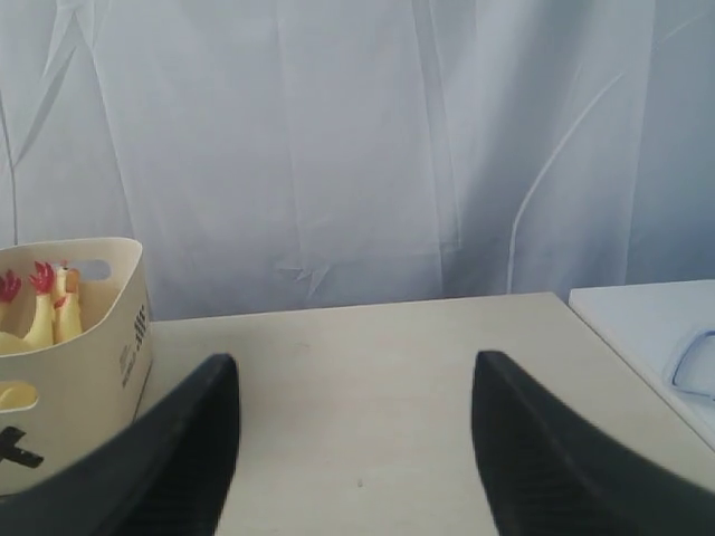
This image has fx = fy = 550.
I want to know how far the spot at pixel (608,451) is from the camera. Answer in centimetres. 7.8 cm
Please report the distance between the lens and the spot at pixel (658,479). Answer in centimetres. 7.1 cm
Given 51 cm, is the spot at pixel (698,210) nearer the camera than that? Nope
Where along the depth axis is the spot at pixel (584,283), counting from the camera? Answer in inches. 35.4 in
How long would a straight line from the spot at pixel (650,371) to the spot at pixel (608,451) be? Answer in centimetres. 58.9 cm
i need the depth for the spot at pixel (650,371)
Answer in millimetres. 588 mm
